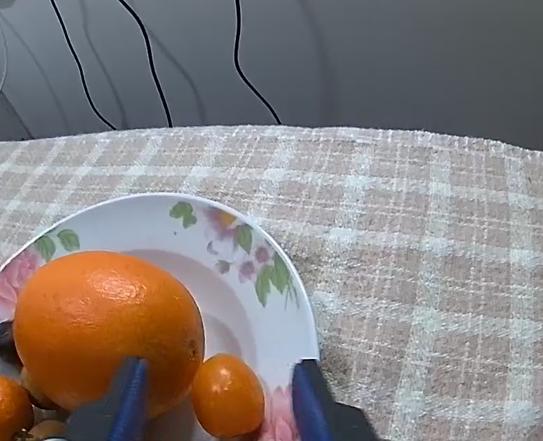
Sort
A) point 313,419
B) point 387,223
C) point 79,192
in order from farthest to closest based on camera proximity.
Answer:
point 79,192
point 387,223
point 313,419

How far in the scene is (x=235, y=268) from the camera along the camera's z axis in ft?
0.583

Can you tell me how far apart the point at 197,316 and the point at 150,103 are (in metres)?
0.439

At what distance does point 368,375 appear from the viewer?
0.161 m

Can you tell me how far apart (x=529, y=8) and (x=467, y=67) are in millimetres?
93

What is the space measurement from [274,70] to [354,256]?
30.0cm

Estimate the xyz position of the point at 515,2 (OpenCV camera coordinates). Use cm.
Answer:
(22.4, -19.8, 30.1)

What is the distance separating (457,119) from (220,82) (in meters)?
0.265

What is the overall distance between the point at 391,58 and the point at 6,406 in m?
0.414

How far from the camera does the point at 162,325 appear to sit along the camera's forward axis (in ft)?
0.417

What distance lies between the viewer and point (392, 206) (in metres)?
0.216

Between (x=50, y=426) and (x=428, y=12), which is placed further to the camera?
(x=428, y=12)

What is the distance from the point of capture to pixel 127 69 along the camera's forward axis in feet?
1.593

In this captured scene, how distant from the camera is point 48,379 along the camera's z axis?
122mm

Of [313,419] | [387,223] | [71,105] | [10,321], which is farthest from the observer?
[71,105]

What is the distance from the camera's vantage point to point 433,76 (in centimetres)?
39.0

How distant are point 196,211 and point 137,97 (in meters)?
0.385

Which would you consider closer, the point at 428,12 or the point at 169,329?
the point at 169,329

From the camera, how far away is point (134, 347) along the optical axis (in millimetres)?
120

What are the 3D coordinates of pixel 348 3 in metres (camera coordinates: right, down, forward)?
(0.077, -0.203, 0.360)

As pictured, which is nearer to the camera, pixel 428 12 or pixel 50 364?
pixel 50 364

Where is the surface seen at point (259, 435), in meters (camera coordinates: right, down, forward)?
(-0.002, 0.071, 0.129)

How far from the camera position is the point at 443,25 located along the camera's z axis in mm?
347
